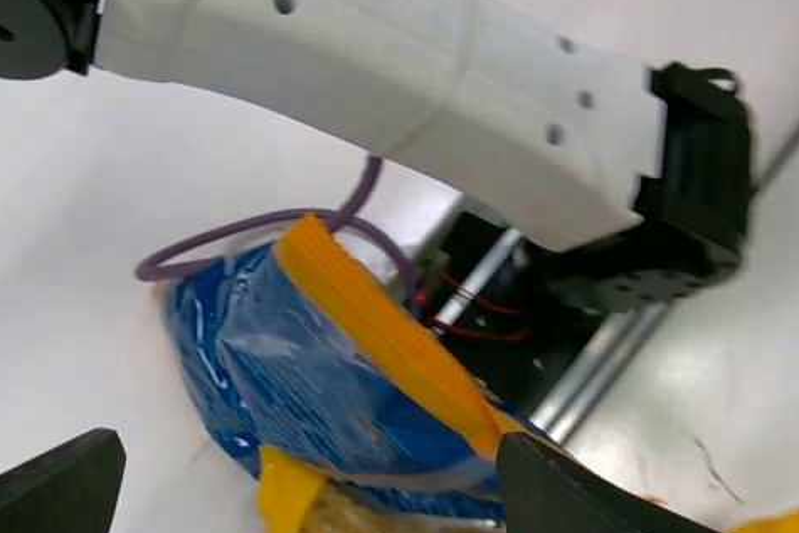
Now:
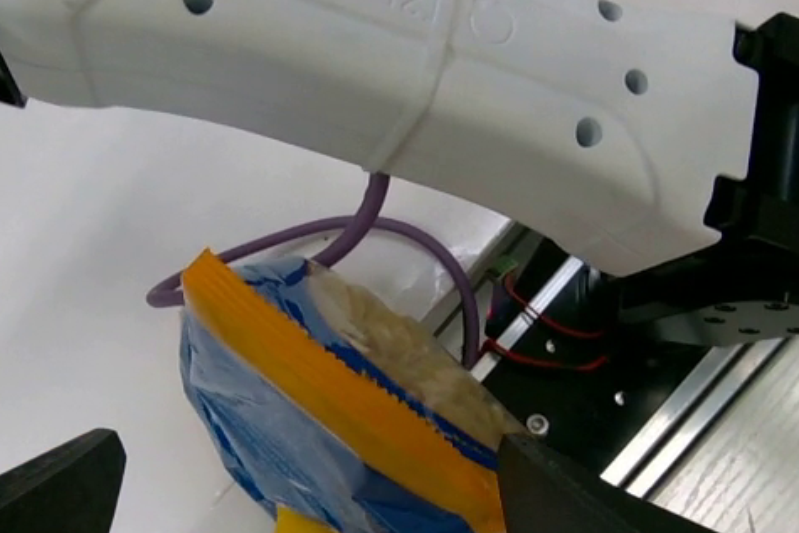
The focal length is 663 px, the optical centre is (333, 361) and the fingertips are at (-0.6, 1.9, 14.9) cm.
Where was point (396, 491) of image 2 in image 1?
[417, 414]
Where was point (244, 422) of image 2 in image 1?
[267, 371]
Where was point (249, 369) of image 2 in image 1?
[317, 312]
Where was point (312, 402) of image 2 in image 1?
[367, 339]
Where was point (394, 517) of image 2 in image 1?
[408, 438]
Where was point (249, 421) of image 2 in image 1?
[274, 368]
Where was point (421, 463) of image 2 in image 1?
[442, 389]
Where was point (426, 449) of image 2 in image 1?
[447, 377]
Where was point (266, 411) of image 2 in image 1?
[308, 354]
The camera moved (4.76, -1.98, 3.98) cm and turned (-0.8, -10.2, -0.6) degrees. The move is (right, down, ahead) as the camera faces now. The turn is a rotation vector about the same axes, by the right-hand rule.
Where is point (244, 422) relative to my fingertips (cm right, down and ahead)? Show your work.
Same point in image 1: (267, 371)
Lens distortion: small
With the camera's turn undone = (267, 371) rotated by (0.8, 10.2, 0.6) degrees = (385, 362)
Shift in x = 385 - 244 = 141 px
Pixels from centre = 385 - 333 = 52 px
Depth = (focal length × move right - pixels from centre × move ahead) / shift = (663 × 4.76 - 52 × 3.98) / 141 = (3155.88 - 206.96) / 141 = 2948.92 / 141 = 20.9 cm
Right of the camera = (x - centre x) × depth / focal length = (244 - 333) × 20.9 / 663 = -2.8 cm
Down from the camera = (y - centre y) × depth / focal length = (422 - 361) × 20.9 / 663 = 1.9 cm
Offset = (right, down, depth) - fingertips = (-2.8, 1.9, 20.9) - (-0.6, 1.9, 14.9) = (-2.2, 0.0, 6.0) cm
Between the fingers? no
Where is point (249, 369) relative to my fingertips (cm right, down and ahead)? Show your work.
Same point in image 1: (317, 312)
Lens distortion: small
With the camera's turn undone = (317, 312) rotated by (0.8, 10.2, 0.6) degrees = (436, 302)
Shift in x = 436 - 249 = 187 px
Pixels from centre = 436 - 333 = 103 px
Depth = (focal length × move right - pixels from centre × move ahead) / shift = (663 × 4.76 - 103 × 3.98) / 187 = (3155.88 - 409.94) / 187 = 2745.94 / 187 = 14.7 cm
Right of the camera = (x - centre x) × depth / focal length = (249 - 333) × 14.7 / 663 = -1.9 cm
Down from the camera = (y - centre y) × depth / focal length = (369 - 361) × 14.7 / 663 = 0.2 cm
Offset = (right, down, depth) - fingertips = (-1.9, 0.2, 14.7) - (-0.6, 1.9, 14.9) = (-1.3, -1.7, -0.2) cm
Between the fingers? maybe
